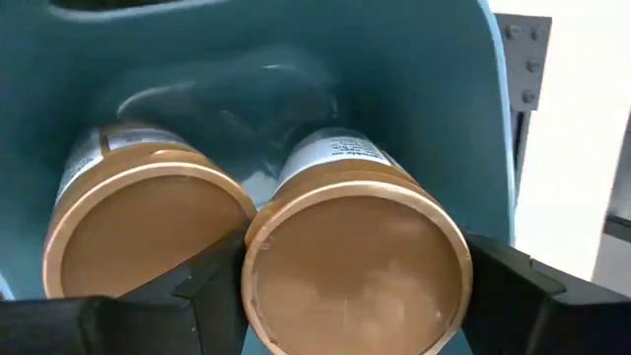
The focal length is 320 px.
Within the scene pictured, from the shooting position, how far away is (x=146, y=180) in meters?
0.092

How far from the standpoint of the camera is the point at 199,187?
0.096 meters

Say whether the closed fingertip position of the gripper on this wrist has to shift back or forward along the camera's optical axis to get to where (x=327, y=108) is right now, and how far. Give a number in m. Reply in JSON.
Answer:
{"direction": "forward", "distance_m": 0.079}

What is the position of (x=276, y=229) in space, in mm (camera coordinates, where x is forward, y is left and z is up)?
(79, 11, -13)

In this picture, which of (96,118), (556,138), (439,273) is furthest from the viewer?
(556,138)

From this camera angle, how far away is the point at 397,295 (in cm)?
8.4

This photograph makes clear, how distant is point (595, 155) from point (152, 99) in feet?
1.075

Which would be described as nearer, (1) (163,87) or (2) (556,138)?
(1) (163,87)

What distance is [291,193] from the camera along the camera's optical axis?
8.3 cm

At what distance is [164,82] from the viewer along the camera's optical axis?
0.542 ft

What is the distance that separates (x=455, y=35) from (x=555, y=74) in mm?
173

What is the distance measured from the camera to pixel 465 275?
8.1 centimetres

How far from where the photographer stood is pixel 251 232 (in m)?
0.082

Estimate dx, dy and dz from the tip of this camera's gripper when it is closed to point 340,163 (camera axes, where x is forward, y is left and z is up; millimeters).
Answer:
(-16, 5, 23)

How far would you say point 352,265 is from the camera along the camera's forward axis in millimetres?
83

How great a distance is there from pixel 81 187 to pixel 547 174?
29.7 centimetres

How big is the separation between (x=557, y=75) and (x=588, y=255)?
6.64 inches

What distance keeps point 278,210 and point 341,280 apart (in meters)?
0.025

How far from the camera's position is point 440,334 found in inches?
3.33

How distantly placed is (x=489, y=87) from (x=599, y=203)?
0.247m

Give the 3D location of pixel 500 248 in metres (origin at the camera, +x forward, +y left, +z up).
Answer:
(0.080, -0.045, -0.018)

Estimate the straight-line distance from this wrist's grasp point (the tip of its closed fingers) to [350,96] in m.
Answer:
0.097

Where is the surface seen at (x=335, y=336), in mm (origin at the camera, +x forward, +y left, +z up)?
(85, -4, -42)

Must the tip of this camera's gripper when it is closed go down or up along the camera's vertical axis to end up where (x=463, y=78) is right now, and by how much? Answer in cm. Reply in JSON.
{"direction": "up", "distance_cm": 5.6}

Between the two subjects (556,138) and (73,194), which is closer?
(73,194)

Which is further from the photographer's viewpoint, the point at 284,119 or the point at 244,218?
the point at 284,119

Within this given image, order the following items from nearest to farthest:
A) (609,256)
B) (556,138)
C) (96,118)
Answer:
(96,118) → (556,138) → (609,256)
